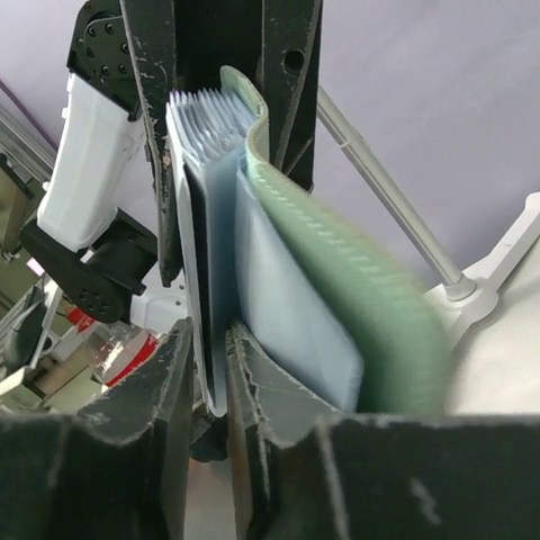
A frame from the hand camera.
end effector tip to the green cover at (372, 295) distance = 64 mm
